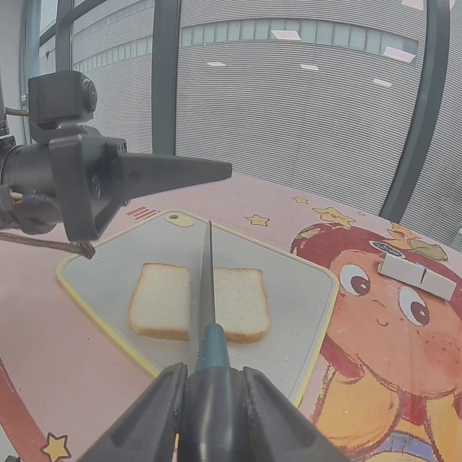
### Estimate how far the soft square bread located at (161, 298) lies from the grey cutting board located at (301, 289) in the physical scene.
Around 13.5 centimeters

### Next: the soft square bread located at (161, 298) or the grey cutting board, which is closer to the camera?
The soft square bread

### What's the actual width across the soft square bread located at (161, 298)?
Around 4.9 centimeters

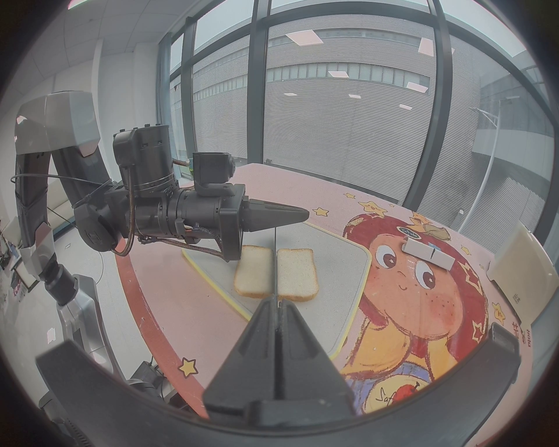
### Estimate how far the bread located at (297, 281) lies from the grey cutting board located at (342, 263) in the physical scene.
Around 8.2 centimeters

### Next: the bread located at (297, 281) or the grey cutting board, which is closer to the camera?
The bread

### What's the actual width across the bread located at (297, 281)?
Around 4.9 centimeters

